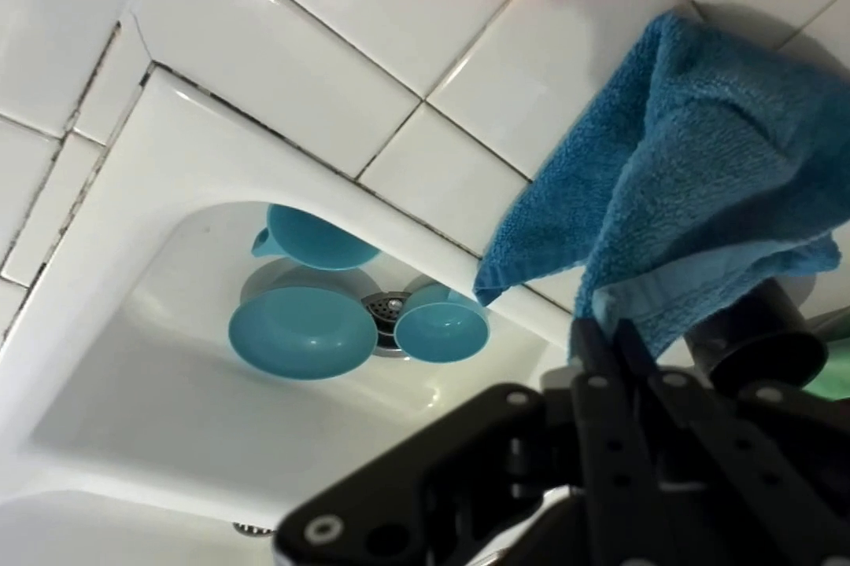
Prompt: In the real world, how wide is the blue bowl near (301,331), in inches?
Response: 5.7 inches

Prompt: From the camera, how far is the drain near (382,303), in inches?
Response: 23.6 inches

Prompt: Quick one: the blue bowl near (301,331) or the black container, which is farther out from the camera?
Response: the blue bowl

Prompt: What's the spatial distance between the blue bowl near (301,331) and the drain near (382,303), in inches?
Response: 3.6 inches

